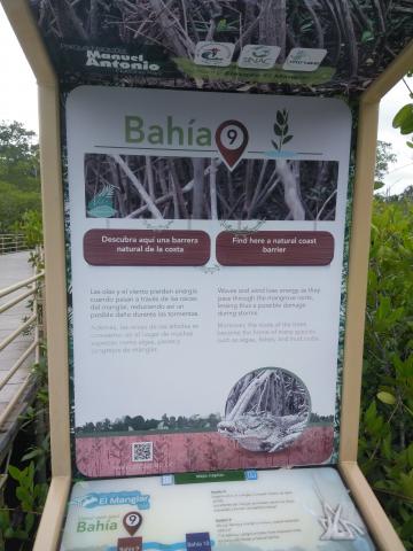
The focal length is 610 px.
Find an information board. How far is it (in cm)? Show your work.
Pixel: (204, 279)
Opposite edges: (201, 468), (208, 93)
Size in pixels = √((208 - 201)² + (468 - 93)²) = 375 px
True size ≈ 82.0 cm
Depth = focal length · true size / size in pixels = 610 · 82.0 / 375 = 133.4 cm
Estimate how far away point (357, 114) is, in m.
1.313
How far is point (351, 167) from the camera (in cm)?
133.2
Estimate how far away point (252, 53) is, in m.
1.118
